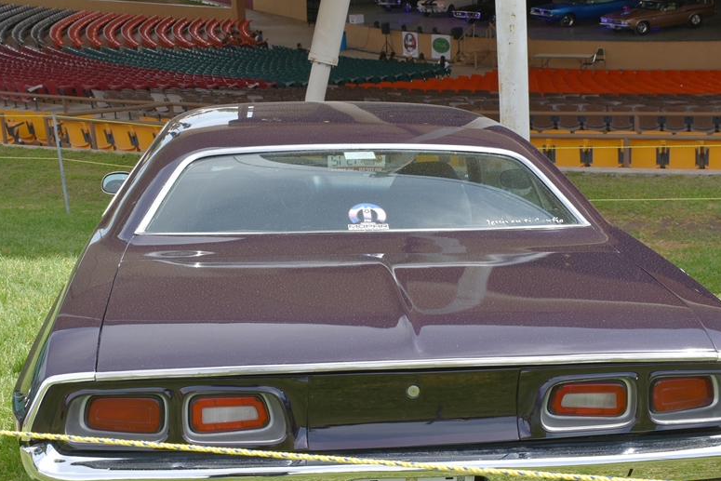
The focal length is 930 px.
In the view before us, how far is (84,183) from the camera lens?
14.9 meters

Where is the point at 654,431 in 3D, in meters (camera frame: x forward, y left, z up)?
(2.70, -0.84, -0.55)

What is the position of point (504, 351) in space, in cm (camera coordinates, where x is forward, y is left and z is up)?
(253, -39, -30)

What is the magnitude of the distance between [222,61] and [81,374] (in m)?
30.1

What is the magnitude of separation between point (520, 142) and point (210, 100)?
16.8 metres

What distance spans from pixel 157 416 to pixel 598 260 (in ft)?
5.32

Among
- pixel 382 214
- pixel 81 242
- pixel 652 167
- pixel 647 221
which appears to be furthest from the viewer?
pixel 652 167

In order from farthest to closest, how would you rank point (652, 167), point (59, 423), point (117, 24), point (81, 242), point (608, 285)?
point (117, 24)
point (652, 167)
point (81, 242)
point (608, 285)
point (59, 423)

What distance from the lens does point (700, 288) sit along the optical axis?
3118mm

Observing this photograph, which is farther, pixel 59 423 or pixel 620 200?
pixel 620 200

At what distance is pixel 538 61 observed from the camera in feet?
117

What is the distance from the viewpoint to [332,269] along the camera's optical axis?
10.1 ft

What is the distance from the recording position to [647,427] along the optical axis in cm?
267

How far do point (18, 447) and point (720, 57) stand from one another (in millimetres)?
32520

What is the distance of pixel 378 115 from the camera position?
169 inches

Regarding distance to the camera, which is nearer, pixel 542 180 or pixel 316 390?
pixel 316 390

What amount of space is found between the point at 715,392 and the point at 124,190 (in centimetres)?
247

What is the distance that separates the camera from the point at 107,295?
2866mm

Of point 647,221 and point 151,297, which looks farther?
point 647,221

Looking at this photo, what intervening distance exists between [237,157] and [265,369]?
1527mm

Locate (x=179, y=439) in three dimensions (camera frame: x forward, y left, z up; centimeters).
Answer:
(254, 50, -54)

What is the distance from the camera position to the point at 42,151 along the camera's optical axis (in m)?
18.7

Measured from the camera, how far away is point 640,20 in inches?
1398
